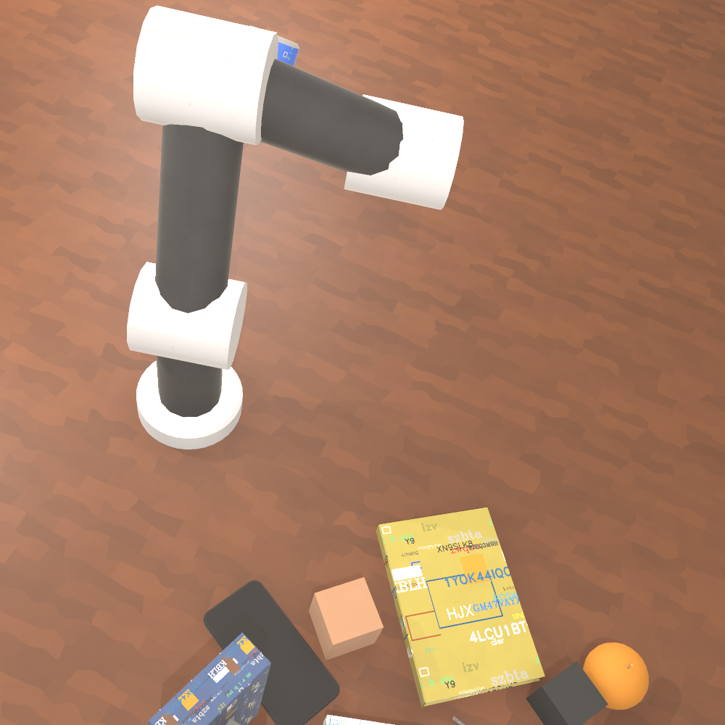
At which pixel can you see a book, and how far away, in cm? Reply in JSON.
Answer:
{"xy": [457, 606], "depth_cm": 93.5}

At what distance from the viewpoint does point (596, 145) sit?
1.491m

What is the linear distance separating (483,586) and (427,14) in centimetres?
117.4

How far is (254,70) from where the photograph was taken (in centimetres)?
69.3

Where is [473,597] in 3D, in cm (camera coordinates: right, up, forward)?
(12.7, -26.8, 94.4)

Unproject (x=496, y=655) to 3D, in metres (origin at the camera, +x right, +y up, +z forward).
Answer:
(0.147, -0.322, 0.910)

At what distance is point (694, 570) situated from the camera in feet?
3.379

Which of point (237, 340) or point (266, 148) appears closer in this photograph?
point (237, 340)

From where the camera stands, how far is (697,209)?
1.433m

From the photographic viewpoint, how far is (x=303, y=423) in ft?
3.478

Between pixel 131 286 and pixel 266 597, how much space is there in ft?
1.570

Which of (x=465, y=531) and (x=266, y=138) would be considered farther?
(x=465, y=531)

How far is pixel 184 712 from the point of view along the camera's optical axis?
66.6 centimetres

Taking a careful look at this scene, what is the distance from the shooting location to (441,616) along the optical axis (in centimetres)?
92.5

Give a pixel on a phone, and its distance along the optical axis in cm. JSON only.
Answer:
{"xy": [283, 646], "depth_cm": 88.8}

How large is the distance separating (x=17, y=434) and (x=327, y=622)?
0.437m

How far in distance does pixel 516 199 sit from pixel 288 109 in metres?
0.702

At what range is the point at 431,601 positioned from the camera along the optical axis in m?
0.933

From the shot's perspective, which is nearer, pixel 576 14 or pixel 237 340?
pixel 237 340
